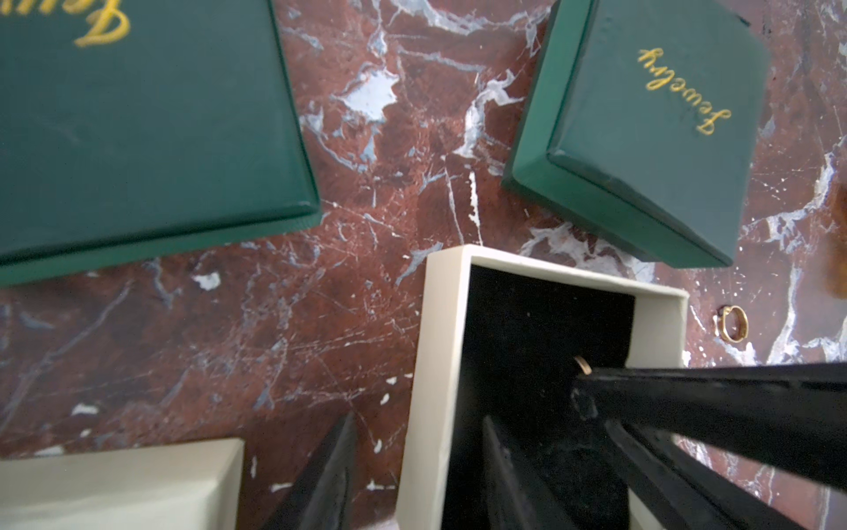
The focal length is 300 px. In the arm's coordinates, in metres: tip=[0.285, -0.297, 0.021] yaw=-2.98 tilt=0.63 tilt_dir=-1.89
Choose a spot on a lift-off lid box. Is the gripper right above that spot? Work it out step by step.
Lift-off lid box: at (440, 344)
Where the gripper would land: (421, 432)
Offset right in the image ≈ 0.002 m
Offset up in the image ≈ 0.028 m
Image right, in the arm's axes = (cos(yaw), sin(yaw)) = (cos(-2.98), sin(-2.98)) = (-0.987, -0.161)
Image up, in the arm's axes = (-sin(yaw), cos(yaw)) = (0.161, -0.987)
Move = offset right × image right + offset up × image up = 0.002 × (-0.987, -0.161) + 0.028 × (0.161, -0.987) = (0.003, -0.028) m
Target = tip + move = (0.285, -0.297) + (0.003, -0.028) = (0.288, -0.325) m
Length of the move = √(0.003² + (-0.028)²) = 0.028 m
Lined up (within 0.02 m)? 0.028 ≥ 0.02, so no
